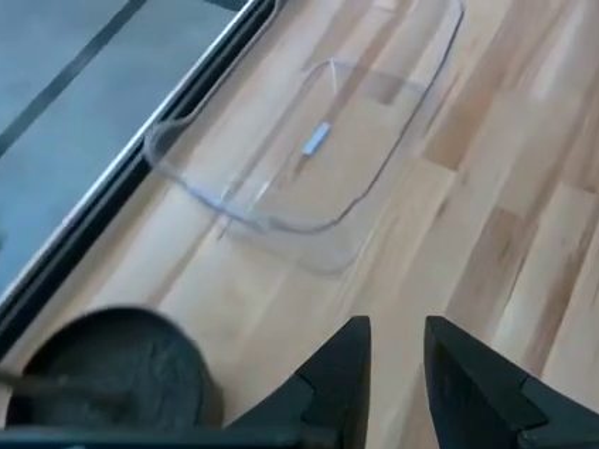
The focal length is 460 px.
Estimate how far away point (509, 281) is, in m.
0.39
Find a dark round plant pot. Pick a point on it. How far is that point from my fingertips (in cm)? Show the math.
Where the fingertips would meet: at (402, 339), depth ≈ 11.0 cm
Dark round plant pot: at (122, 353), depth ≈ 29.8 cm
Ahead = object depth - fingertip depth = 29.8 - 11.0 = 18.8 cm
Right of the fingertips ≈ -16.5 cm
Down from the fingertips ≈ 4.3 cm
Straight-line distance = sqrt(ahead^2 + right^2 + down^2) = sqrt(18.8^2 + (-16.5)^2 + 4.3^2) = 25.4 cm
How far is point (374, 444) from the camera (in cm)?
34.5
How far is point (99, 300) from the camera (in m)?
0.41
